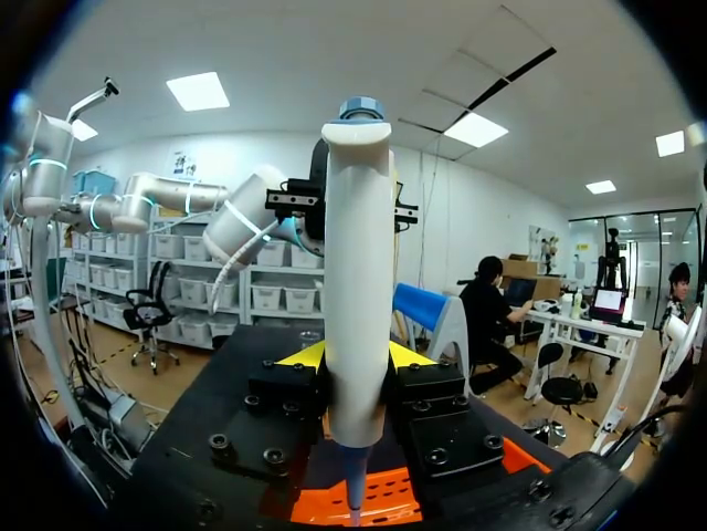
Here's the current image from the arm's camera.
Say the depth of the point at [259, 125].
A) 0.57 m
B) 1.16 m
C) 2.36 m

C

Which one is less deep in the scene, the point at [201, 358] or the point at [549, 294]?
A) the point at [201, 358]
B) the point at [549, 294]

A

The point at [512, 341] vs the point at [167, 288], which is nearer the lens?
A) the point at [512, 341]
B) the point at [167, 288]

B

